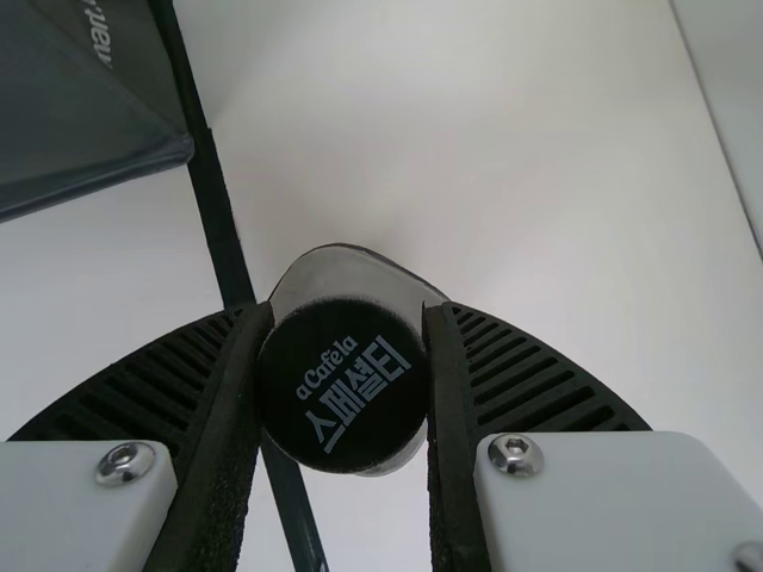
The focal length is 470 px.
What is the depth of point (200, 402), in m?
0.082
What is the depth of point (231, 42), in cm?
29.2
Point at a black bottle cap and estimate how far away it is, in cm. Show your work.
Pixel: (342, 374)
Edges: (342, 298), (342, 472)
Size in pixels = 472 − 298 = 174 px
Real size ≈ 3.7 cm
Depth = focal length × real size ÷ size in pixels = 470 × 3.7 ÷ 174 = 10.0 cm
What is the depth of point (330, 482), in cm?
26.8
